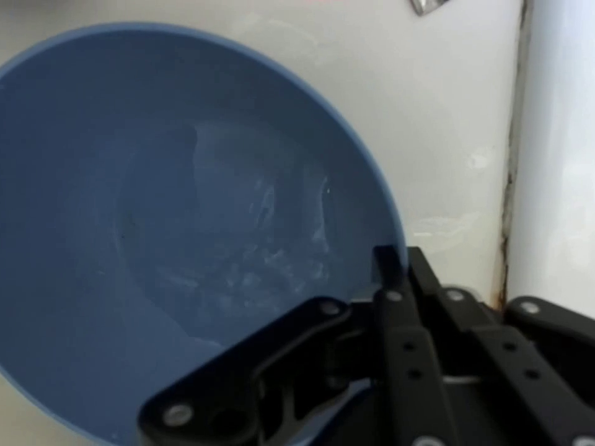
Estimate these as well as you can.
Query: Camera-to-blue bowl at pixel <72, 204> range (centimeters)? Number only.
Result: 19.5
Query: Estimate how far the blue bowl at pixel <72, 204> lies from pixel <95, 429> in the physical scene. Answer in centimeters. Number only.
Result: 9.0
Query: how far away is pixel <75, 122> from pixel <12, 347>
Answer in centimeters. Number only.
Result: 8.6
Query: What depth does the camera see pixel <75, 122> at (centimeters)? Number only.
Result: 17.3
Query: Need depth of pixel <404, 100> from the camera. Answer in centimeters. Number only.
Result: 19.1
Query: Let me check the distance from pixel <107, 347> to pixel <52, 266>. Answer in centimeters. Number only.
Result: 4.1
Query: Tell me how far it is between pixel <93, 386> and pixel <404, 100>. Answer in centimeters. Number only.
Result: 17.2
